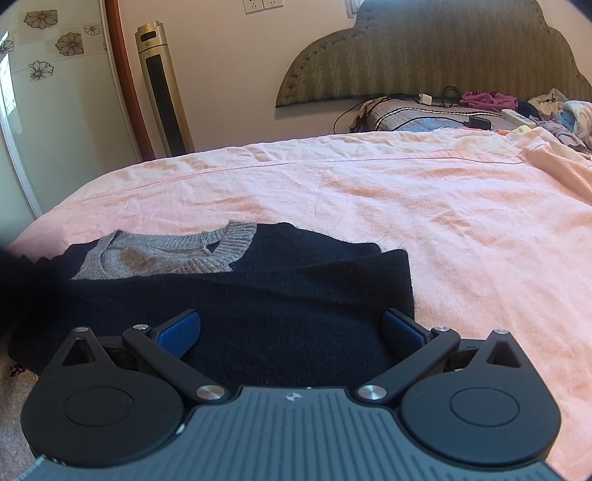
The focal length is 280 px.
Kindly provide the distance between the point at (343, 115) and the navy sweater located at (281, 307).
Roughly 118.4 centimetres.
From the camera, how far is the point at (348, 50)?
92.8 centimetres.
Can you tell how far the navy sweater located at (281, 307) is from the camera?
About 15.2 centimetres.
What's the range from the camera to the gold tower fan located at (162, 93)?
It's roughly 91.4 centimetres from the lens.
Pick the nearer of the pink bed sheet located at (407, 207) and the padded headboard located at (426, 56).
Closer: the pink bed sheet
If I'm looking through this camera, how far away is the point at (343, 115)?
Roughly 112.7 centimetres from the viewpoint.
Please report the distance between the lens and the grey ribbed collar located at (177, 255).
It's roughly 22.7 centimetres from the lens.
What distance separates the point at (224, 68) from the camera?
Depth: 101.7 centimetres.
